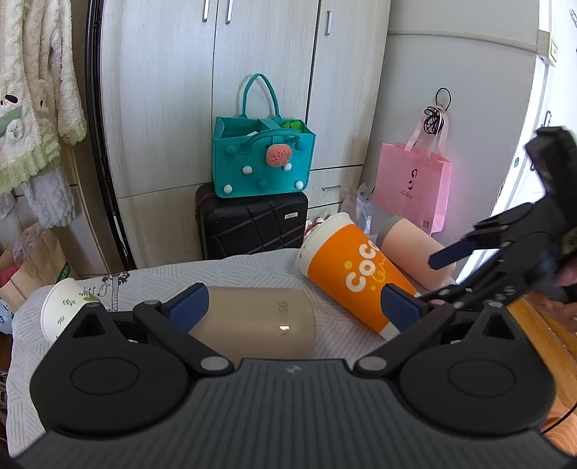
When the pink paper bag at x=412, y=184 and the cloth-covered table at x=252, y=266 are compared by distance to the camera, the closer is the cloth-covered table.
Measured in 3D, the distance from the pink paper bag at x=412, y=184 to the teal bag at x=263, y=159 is 0.53 m.
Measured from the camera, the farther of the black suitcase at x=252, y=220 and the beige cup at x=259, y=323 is the black suitcase.
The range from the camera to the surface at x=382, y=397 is 0.05 m.
